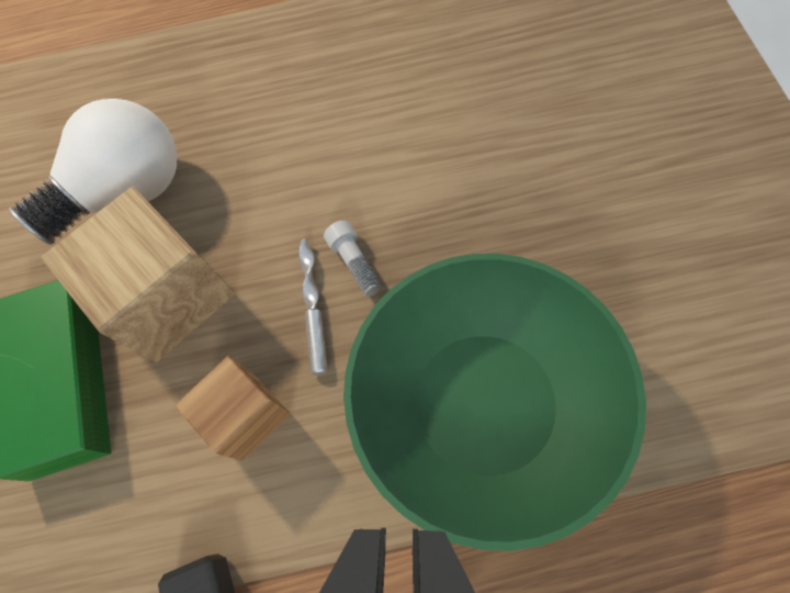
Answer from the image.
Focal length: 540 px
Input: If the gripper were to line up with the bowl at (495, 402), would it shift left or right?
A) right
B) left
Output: A
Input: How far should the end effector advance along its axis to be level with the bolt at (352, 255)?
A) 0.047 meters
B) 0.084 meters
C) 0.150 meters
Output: C
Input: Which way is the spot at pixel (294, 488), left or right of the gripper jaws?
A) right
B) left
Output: B
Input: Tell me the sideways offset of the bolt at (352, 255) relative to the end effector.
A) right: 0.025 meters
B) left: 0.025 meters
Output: B
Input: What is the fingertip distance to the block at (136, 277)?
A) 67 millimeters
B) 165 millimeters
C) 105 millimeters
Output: B
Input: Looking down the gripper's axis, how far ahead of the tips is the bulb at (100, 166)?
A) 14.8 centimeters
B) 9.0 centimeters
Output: A
